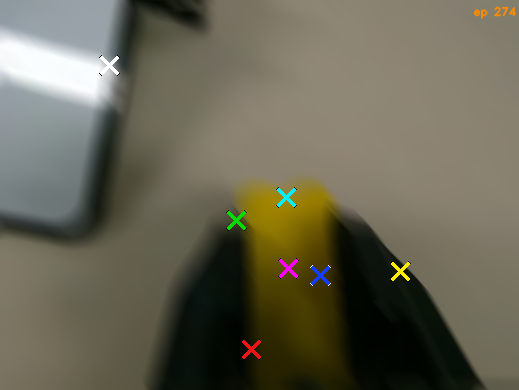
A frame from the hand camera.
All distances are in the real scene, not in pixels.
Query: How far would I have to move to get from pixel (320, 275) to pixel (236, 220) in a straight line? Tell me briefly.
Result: Around 1.1 in.
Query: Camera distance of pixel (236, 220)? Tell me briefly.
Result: It's 3.6 in away.
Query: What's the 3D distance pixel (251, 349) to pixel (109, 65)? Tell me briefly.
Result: My estimate is 3.4 in.
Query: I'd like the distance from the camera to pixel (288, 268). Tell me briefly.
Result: It's 3.3 in away.
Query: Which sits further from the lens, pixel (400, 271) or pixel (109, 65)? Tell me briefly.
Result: Looks like pixel (109, 65).
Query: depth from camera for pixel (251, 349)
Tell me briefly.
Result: It's 2.9 in away.
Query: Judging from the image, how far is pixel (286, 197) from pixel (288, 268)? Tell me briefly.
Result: ~0.8 in
